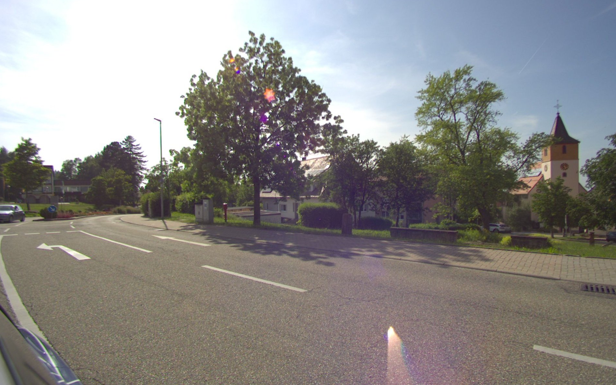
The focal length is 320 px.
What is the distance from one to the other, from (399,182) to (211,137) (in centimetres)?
1594

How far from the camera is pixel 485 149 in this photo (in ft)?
101

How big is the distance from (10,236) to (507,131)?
4181 cm

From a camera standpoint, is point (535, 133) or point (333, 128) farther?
point (535, 133)

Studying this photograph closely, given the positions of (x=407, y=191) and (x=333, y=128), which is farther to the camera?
(x=407, y=191)

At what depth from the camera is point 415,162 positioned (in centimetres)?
2703

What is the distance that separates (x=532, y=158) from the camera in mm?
31048

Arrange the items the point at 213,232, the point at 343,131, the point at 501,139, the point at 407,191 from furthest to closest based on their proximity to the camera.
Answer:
the point at 501,139
the point at 407,191
the point at 343,131
the point at 213,232

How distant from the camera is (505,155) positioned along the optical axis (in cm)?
3587

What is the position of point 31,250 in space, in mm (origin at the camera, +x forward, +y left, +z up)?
(9787, 8466, -1717)

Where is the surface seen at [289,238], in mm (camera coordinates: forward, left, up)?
(11600, 664, -1616)

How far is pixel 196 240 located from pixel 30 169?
152 ft

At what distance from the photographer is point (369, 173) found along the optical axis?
26.1 metres

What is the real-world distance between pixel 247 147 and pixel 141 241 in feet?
24.0

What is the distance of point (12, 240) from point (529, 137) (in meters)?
39.0

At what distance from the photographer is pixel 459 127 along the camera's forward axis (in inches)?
1330

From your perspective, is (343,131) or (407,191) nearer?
(343,131)

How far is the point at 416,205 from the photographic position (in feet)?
96.8

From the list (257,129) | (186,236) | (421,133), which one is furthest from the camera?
(421,133)

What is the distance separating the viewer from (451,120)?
34.0 metres

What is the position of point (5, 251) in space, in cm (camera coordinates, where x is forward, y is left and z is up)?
(967, 917, -172)

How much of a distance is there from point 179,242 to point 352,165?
19430 mm

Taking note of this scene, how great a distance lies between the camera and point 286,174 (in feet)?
54.2
